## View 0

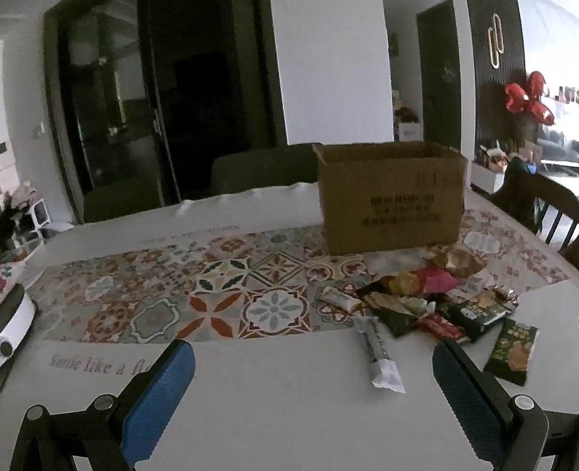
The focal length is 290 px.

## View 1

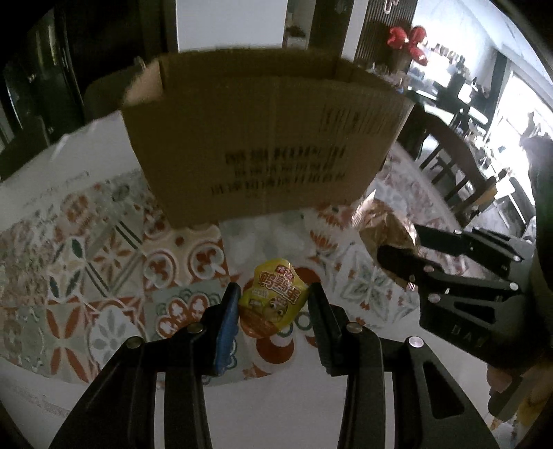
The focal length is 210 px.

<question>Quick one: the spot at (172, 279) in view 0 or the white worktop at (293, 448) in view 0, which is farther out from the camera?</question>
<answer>The spot at (172, 279) in view 0</answer>
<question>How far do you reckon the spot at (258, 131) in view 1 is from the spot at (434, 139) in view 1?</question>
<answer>54.8 cm</answer>
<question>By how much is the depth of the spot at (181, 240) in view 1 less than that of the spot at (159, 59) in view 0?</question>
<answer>118.1 cm</answer>
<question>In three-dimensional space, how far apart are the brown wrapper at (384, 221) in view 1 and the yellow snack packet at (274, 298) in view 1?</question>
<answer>10.2 cm</answer>
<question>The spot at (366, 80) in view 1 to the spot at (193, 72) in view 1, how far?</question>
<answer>20.0 cm</answer>
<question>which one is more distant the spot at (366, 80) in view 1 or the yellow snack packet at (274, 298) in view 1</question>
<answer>The spot at (366, 80) in view 1</answer>
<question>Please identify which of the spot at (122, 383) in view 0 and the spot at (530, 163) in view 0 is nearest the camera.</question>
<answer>The spot at (122, 383) in view 0</answer>
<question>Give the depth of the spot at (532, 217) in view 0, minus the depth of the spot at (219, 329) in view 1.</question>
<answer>54.3 cm</answer>
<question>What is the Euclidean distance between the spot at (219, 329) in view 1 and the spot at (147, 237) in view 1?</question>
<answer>18.5 cm</answer>
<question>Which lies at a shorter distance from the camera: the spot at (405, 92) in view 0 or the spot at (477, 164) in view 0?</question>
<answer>The spot at (477, 164) in view 0</answer>
